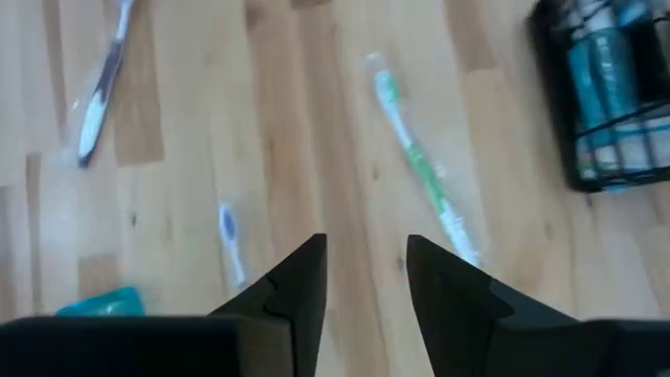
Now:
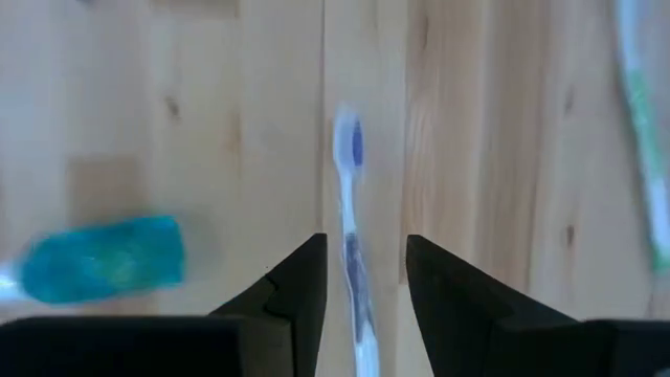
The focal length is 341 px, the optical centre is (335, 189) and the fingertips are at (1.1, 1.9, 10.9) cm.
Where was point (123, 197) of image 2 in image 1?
[108, 278]
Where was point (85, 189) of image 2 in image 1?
[87, 275]
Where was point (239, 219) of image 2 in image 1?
[174, 283]
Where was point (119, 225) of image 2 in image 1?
[106, 295]
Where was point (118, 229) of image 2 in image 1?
[105, 297]
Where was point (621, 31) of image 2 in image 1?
[395, 124]
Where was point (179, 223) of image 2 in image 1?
[140, 290]
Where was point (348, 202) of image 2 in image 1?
[236, 261]
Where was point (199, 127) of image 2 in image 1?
[148, 229]
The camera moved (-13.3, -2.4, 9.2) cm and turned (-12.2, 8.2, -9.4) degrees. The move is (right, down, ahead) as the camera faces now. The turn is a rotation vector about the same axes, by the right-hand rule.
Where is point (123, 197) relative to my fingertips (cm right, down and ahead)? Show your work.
Same point in image 1: (108, 278)
Lens distortion: small
Without the rotation = (108, 278) rotated by (12.2, -8.2, 9.4) degrees = (29, 164)
Shift in x = 29 - 123 = -94 px
Pixels from centre = 29 - 335 = -306 px
Depth = (focal length * move right - pixels from centre * move ahead) / shift = (341 * (-13.3) - (-306) * 9.2) / (-94) = (-4535.3 - (-2815.2)) / (-94) = -1720.1 / (-94) = 18.3 cm
Right of the camera = (x - centre x) * depth / focal length = (123 - 335) * 18.3 / 341 = -11.4 cm
Down from the camera = (y - centre y) * depth / focal length = (197 - 189) * 18.3 / 341 = 0.4 cm
Offset = (right, down, depth) - fingertips = (-11.4, 0.4, 18.3) - (1.1, 1.9, 10.9) = (-12.5, -1.5, 7.4) cm
Is that point where the fingertips would close? no
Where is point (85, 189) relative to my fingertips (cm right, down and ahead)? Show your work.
Same point in image 1: (87, 275)
Lens distortion: small
Without the rotation = (87, 275) rotated by (12.2, -8.2, 9.4) degrees = (3, 157)
Shift in x = 3 - 85 = -82 px
Pixels from centre = 3 - 335 = -332 px
Depth = (focal length * move right - pixels from centre * move ahead) / shift = (341 * (-13.3) - (-332) * 9.2) / (-82) = (-4535.3 - (-3054.4)) / (-82) = -1480.9 / (-82) = 18.1 cm
Right of the camera: about -13.4 cm
Down from the camera: about 0.0 cm
Offset = (right, down, depth) - fingertips = (-13.4, 0.0, 18.1) - (1.1, 1.9, 10.9) = (-14.5, -1.9, 7.2) cm
Is that point where the fingertips would close? no
